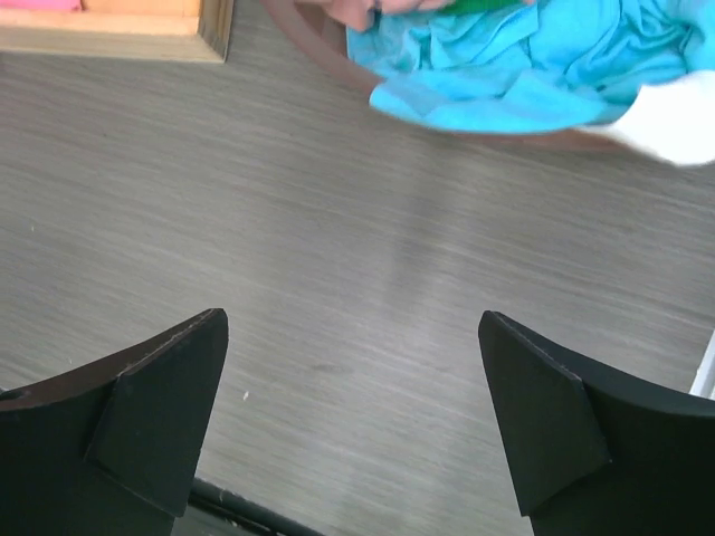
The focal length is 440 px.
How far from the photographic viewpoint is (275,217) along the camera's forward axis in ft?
1.324

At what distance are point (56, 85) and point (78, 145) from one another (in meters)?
0.067

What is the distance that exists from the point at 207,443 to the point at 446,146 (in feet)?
1.167

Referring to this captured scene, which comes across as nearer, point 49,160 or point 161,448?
point 161,448

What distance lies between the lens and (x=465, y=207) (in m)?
0.375

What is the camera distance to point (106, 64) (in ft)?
1.412

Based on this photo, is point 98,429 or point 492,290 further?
point 492,290

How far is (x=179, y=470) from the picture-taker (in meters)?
0.111

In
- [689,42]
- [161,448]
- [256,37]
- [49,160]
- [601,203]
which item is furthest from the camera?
[49,160]

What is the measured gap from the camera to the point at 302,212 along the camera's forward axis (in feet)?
1.309

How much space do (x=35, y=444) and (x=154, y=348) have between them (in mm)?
42

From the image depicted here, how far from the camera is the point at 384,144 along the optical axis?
385 millimetres

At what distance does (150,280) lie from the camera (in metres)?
0.427

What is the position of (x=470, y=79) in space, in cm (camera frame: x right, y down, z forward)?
(7.3, -12.2, 28.3)

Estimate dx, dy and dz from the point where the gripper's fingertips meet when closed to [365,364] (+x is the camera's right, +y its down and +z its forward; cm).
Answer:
(0.9, 6.9, 24.3)

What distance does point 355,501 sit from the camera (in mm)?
396

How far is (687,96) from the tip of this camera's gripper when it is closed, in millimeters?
219

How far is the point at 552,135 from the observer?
0.867 ft

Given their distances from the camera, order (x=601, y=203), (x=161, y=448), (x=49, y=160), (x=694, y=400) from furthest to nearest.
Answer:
(x=49, y=160), (x=601, y=203), (x=161, y=448), (x=694, y=400)

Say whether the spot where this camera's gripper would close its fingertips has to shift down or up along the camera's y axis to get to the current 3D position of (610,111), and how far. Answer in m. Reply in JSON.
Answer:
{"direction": "up", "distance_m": 0.107}

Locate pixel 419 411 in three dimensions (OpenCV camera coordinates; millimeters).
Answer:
(53, 127, 385)

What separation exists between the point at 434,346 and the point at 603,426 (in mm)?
311

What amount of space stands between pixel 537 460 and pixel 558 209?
30.3 centimetres

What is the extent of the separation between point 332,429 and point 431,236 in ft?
0.644

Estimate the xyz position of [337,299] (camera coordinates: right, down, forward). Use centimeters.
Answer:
(-1.9, 2.9, 39.5)

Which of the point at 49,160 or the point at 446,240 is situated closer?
the point at 446,240

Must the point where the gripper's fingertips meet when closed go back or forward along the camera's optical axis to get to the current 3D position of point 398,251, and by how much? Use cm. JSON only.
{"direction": "forward", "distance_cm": 23.6}
